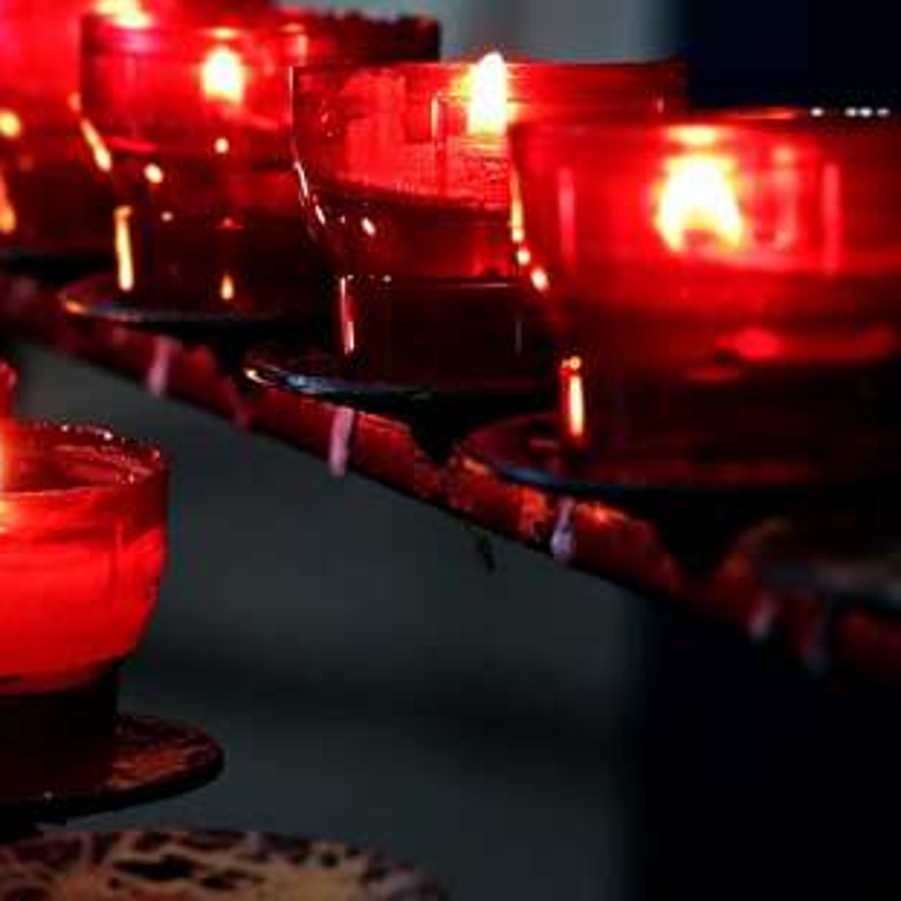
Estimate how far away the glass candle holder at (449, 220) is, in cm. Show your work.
Edge pixels: (292, 101), (685, 101)
Actual span ≈ 6.6 cm
Span in the image = 685 − 292 = 393 px
Focal length ≈ 6360 px
Distance = focal length × actual span ÷ span in the image = 6360 × 6.6 ÷ 393 = 106.8 cm
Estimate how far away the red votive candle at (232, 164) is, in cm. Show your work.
Edge pixels: (80, 52), (439, 52)
Actual span ≈ 6.5 cm
Span in the image = 439 − 80 = 359 px
Distance = focal length × actual span ÷ span in the image = 6360 × 6.5 ÷ 359 = 115.2 cm
